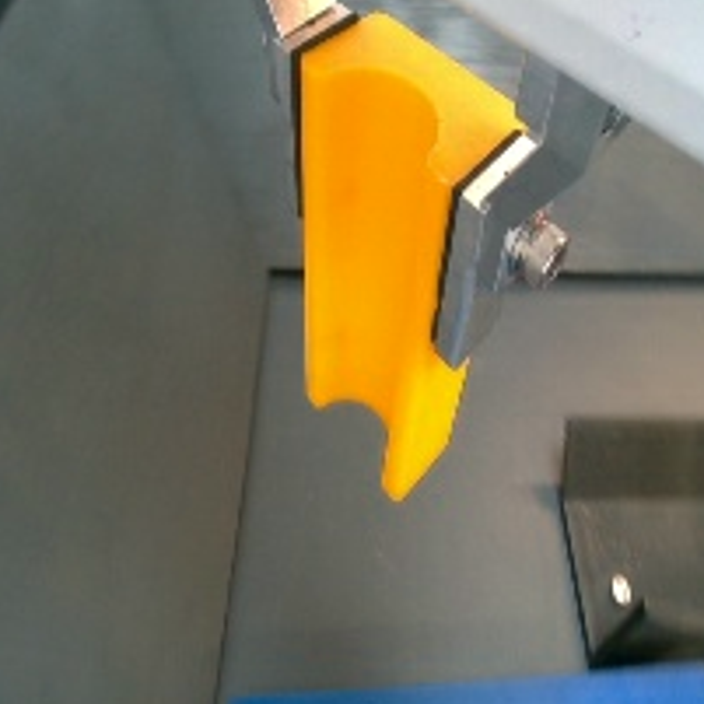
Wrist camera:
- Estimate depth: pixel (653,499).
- 34.3 cm.
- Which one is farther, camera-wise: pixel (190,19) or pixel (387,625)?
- Pixel (190,19).
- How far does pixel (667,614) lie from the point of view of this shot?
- 25.2 cm.
